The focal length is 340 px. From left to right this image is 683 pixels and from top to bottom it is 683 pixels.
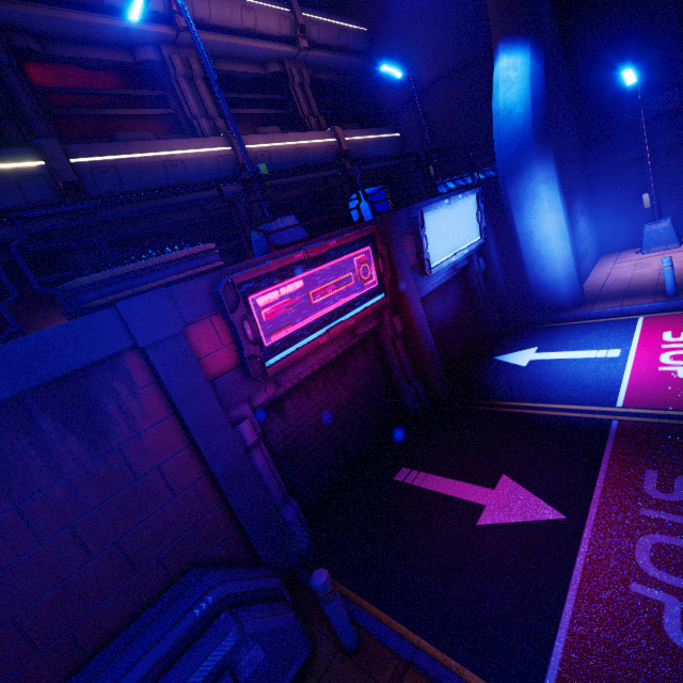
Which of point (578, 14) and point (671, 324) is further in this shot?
point (578, 14)

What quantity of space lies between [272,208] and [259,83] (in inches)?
193

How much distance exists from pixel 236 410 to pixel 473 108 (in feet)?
55.6

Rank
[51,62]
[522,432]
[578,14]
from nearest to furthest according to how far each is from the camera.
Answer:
1. [522,432]
2. [51,62]
3. [578,14]

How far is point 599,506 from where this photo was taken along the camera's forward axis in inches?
186

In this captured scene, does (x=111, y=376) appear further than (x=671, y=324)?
No

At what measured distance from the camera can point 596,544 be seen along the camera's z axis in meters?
4.27

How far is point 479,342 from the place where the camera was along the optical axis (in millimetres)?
11586

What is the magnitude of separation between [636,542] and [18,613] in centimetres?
693

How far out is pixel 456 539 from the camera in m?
5.06

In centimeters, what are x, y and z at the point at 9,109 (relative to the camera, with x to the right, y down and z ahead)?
(-792, -553, 813)

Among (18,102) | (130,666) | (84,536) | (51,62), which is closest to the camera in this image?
(130,666)

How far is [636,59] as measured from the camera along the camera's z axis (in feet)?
40.2

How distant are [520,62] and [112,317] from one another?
13217 millimetres

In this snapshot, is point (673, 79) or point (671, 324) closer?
point (671, 324)

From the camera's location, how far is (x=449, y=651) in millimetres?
3809

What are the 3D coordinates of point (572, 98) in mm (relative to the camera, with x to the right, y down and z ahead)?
(9091, -9553, 13438)

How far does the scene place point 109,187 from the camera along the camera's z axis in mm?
8742

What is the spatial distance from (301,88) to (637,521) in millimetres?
17177

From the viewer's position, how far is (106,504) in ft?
13.4

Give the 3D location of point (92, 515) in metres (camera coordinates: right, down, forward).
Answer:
(-2.90, 2.03, 3.98)

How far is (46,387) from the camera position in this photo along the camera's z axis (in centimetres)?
379

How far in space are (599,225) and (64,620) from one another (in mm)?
19467
